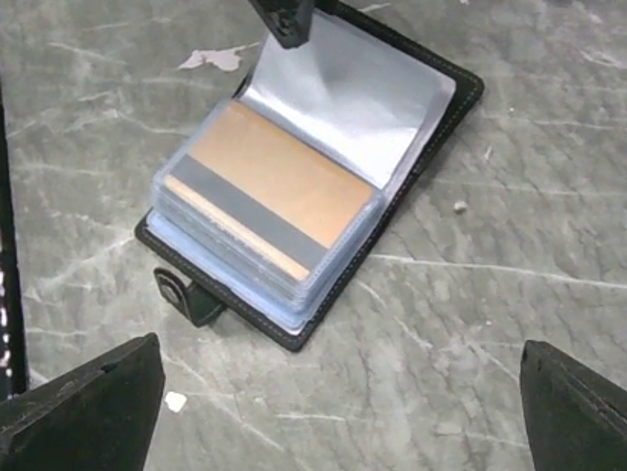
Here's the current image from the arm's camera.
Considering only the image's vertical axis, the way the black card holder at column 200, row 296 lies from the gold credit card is down.
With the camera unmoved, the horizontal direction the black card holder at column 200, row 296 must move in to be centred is right.
